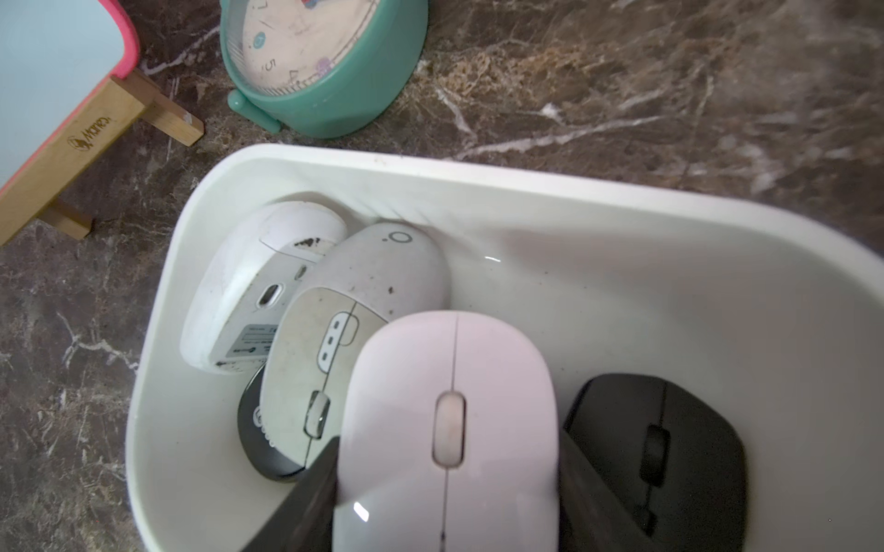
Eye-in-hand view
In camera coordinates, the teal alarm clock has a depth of 160 millimeters.
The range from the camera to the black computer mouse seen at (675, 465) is 102 millimeters.
